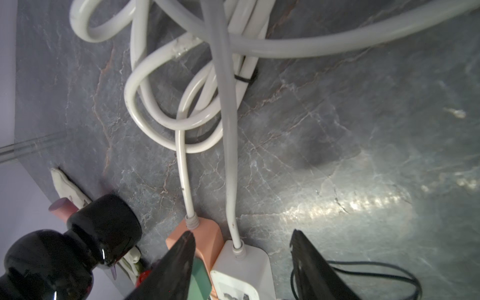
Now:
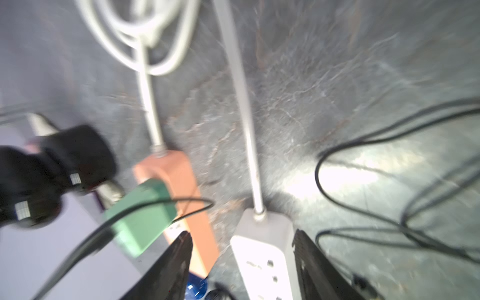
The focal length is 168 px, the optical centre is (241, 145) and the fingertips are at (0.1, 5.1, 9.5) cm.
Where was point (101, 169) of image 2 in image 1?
[128, 240]
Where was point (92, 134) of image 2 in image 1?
[121, 204]
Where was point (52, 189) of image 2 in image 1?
[84, 271]
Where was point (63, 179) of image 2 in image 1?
[89, 255]
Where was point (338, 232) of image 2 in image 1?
out of view
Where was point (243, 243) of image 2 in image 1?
out of view
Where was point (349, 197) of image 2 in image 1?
out of view
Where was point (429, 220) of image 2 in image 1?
out of view
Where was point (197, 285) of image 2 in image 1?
out of view
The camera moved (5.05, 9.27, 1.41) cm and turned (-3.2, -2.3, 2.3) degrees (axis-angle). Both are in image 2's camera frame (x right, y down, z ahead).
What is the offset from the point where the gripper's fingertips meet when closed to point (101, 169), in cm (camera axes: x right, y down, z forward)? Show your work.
Same point in image 1: (128, 240)
Lens distortion: small
With the camera's turn undone = (128, 240) rotated by (3.2, 2.3, -2.3) degrees = (144, 230)
Disparity in y = 230 − 169 = 61 px
Pixels from centre = 230 − 145 = 85 px
Depth = (focal length × move down − pixels from centre × move ahead) / disparity = (168 × 9.27 − 85 × 1.41) / 61 = (1557.36 − 119.85) / 61 = 1437.51 / 61 = 23.6 cm
Right of the camera ≈ -19.6 cm
Down from the camera ≈ 3.1 cm
Offset = (right, down, depth) − fingertips = (-19.6, 3.1, 23.6) − (0.1, 5.1, 9.5) = (-19.7, -2.0, 14.1) cm
Between the fingers? no
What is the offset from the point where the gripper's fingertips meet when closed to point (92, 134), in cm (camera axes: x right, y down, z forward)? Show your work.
Same point in image 1: (121, 204)
Lens distortion: small
With the camera's turn undone = (121, 204) rotated by (3.2, 2.3, -2.3) degrees = (135, 197)
Disparity in y = 197 − 134 = 63 px
Pixels from centre = 197 − 145 = 52 px
Depth = (focal length × move down − pixels from centre × move ahead) / disparity = (168 × 9.27 − 52 × 1.41) / 63 = (1557.36 − 73.32) / 63 = 1484.04 / 63 = 23.6 cm
Right of the camera = (x − centre x) × depth / focal length = (92 − 241) × 23.6 / 168 = -20.9 cm
Down from the camera = (y − centre y) × depth / focal length = (134 − 145) × 23.6 / 168 = -1.5 cm
Offset = (right, down, depth) − fingertips = (-20.9, -1.5, 23.6) − (0.1, 5.1, 9.5) = (-21.0, -6.6, 14.1) cm
Between the fingers? no
